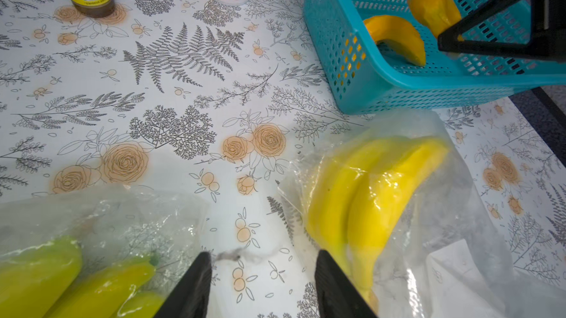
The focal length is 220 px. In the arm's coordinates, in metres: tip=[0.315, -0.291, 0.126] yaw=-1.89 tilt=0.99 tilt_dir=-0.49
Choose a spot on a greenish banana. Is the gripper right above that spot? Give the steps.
Greenish banana: pixel (15, 280)
Where the gripper would land: (229, 262)
Gap right in the image ≈ -0.110 m
Gap up in the image ≈ -0.007 m
Image right, in the arm's axes = (cos(yaw), sin(yaw)) = (cos(-1.89), sin(-1.89)) = (-0.314, -0.949)
Image up, in the arm's axes = (-sin(yaw), cos(yaw)) = (0.949, -0.314)
Move = gap right × image right + gap up × image up = -0.110 × (-0.314, -0.949) + (-0.007) × (0.949, -0.314) = (0.028, 0.107) m
Target = tip + move = (0.315, -0.291) + (0.028, 0.107) = (0.343, -0.184) m
Length of the move = √(0.028² + 0.107²) = 0.111 m
Lined up (within 0.02 m)? 0.111 ≥ 0.02, so no
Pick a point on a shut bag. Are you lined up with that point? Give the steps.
Shut bag: pixel (135, 213)
Where the gripper would land: (229, 262)
Gap right in the image ≈ -0.084 m
Gap up in the image ≈ 0.035 m
Image right, in the arm's axes = (cos(yaw), sin(yaw)) = (cos(-1.89), sin(-1.89)) = (-0.314, -0.949)
Image up, in the arm's axes = (-sin(yaw), cos(yaw)) = (0.949, -0.314)
Move = gap right × image right + gap up × image up = -0.084 × (-0.314, -0.949) + 0.035 × (0.949, -0.314) = (0.060, 0.069) m
Target = tip + move = (0.315, -0.291) + (0.060, 0.069) = (0.375, -0.222) m
Length of the move = √(0.060² + 0.069²) = 0.091 m
Lined up (within 0.02 m)? 0.091 ≥ 0.02, so no
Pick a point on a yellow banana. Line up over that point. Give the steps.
Yellow banana: pixel (382, 187)
Where the gripper would land: (229, 262)
Gap right in the image ≈ 0.098 m
Gap up in the image ≈ 0.045 m
Image right, in the arm's axes = (cos(yaw), sin(yaw)) = (cos(-1.89), sin(-1.89)) = (-0.314, -0.949)
Image up, in the arm's axes = (-sin(yaw), cos(yaw)) = (0.949, -0.314)
Move = gap right × image right + gap up × image up = 0.098 × (-0.314, -0.949) + 0.045 × (0.949, -0.314) = (0.012, -0.107) m
Target = tip + move = (0.315, -0.291) + (0.012, -0.107) = (0.327, -0.398) m
Length of the move = √(0.012² + (-0.107)²) = 0.108 m
Lined up before the move (within 0.02 m)? 0.108 ≥ 0.02, so no
